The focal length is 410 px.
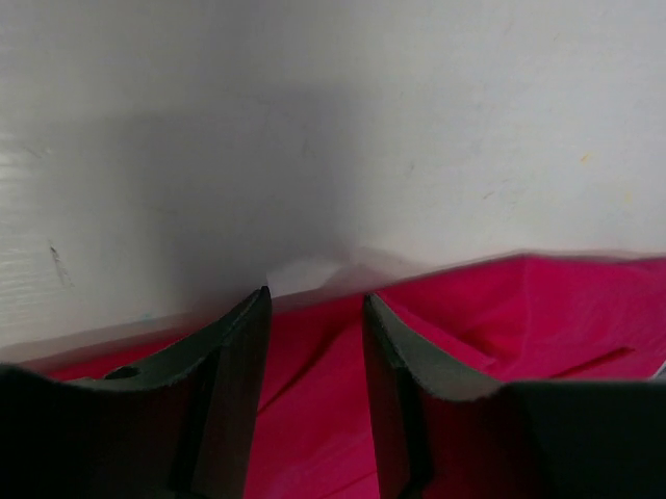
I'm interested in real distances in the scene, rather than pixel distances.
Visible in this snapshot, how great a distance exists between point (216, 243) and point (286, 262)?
28 millimetres

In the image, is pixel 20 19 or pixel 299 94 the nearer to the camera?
pixel 20 19

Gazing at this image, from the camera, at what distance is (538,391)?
0.107 feet

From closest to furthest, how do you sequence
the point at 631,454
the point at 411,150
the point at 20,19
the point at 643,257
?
the point at 631,454 < the point at 20,19 < the point at 411,150 < the point at 643,257

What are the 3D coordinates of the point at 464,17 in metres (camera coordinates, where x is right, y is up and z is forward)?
(0.041, 0.073, 0.124)

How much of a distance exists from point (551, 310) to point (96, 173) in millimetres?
267

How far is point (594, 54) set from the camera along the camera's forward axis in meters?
0.160

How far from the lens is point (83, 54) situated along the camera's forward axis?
8.8 centimetres

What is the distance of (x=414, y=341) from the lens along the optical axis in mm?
97

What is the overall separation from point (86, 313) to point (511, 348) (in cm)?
20.1

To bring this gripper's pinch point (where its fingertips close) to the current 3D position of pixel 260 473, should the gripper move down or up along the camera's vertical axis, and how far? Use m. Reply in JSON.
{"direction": "down", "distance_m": 0.097}

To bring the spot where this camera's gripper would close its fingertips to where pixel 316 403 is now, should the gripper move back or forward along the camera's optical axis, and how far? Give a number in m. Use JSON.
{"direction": "forward", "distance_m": 0.045}

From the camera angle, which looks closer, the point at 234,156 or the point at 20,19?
the point at 20,19

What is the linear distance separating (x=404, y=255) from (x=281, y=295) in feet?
0.186

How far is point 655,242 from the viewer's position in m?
0.306

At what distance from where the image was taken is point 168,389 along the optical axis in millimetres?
61

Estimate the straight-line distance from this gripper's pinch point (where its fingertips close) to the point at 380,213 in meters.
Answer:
0.041

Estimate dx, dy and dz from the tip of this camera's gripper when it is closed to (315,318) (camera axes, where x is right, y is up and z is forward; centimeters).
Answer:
(-0.1, -1.0, 1.9)

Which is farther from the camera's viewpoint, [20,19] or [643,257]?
[643,257]

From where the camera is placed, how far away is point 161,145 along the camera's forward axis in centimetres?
10.6

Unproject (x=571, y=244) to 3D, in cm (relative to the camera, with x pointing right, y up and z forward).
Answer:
(14.5, 0.4, 24.4)

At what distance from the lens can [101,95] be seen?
9.3cm

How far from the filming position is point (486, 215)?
0.188 metres

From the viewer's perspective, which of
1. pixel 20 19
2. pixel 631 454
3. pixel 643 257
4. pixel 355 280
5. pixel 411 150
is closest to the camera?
pixel 631 454

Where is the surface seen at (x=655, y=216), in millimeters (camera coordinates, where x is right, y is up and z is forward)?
(223, 24, 278)

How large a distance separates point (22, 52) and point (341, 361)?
0.151m

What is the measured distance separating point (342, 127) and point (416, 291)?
0.092 m
